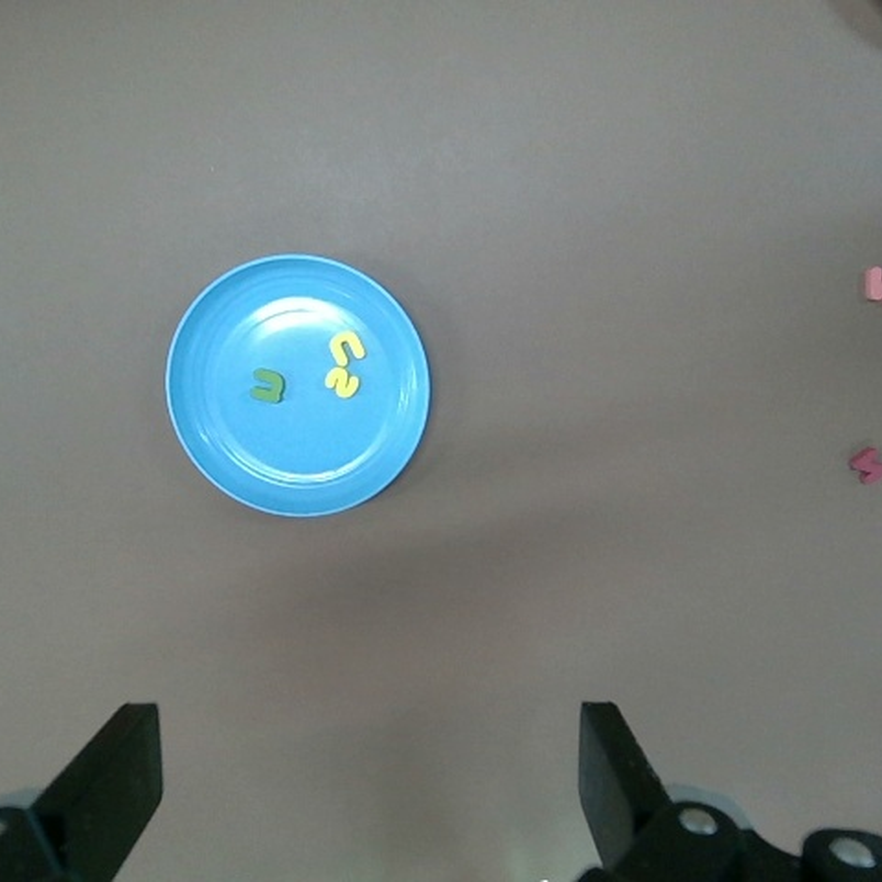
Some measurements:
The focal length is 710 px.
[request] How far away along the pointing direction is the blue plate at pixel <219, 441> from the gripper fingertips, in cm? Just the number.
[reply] 39
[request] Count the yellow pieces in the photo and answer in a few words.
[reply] Two yellow pieces.
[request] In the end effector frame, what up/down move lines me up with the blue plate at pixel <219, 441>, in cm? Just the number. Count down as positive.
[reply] -3
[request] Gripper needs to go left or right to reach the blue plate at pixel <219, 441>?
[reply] left
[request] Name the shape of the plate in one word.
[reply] Round
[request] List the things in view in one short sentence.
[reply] A blue plate holding one green and two yellow letter-like pieces, two pinkish pieces at the right edge, and black gripper jaws are on or above a grey surface.
